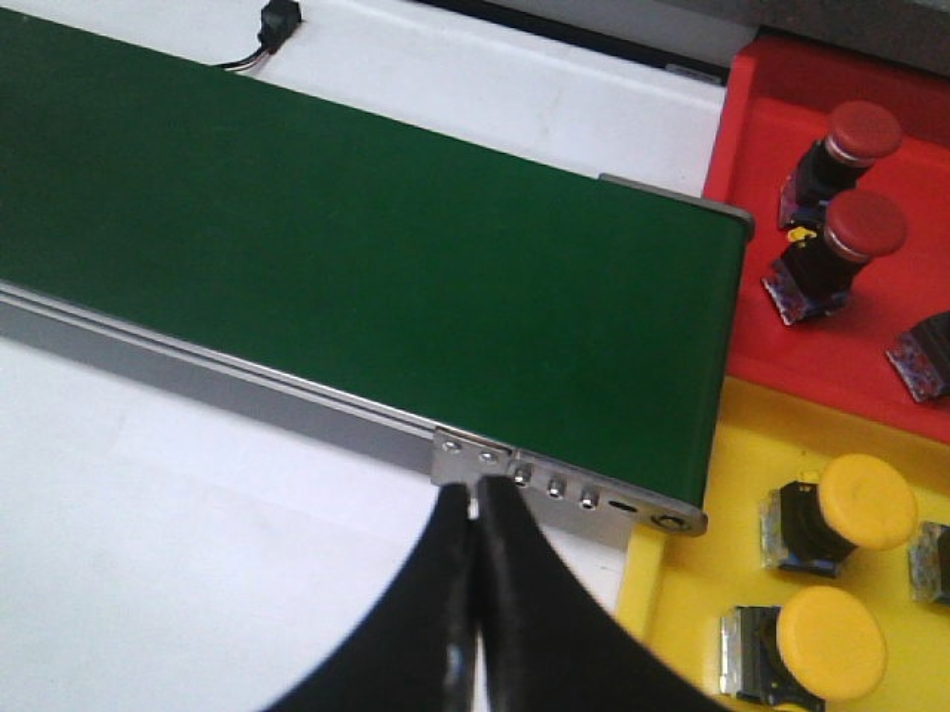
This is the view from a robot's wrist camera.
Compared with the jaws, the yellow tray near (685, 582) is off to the right.
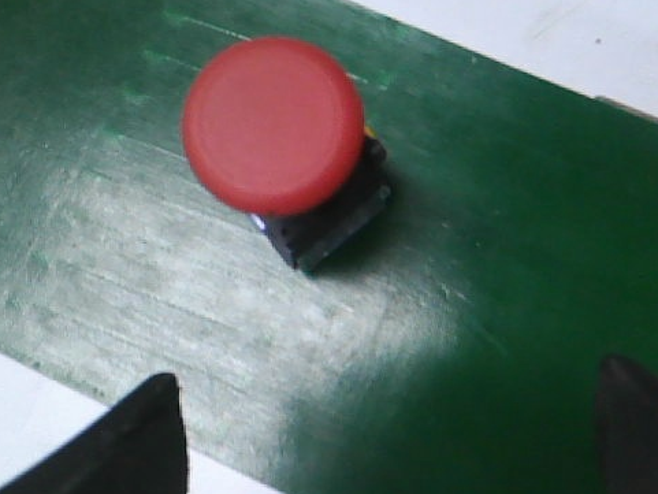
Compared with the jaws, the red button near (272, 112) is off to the left.
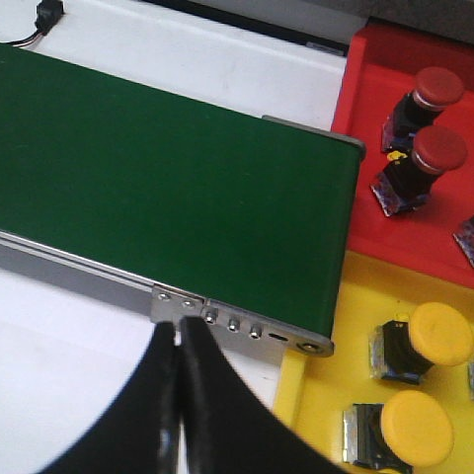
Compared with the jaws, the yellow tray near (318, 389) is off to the right.
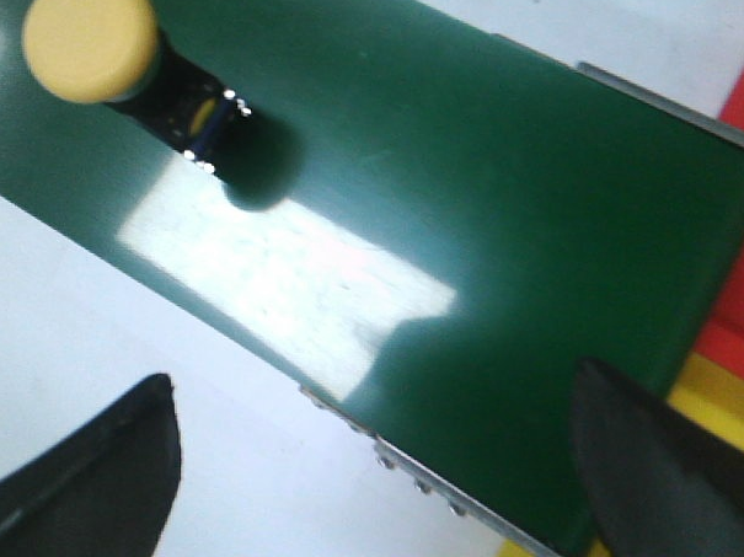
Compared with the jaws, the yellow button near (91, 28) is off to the left.
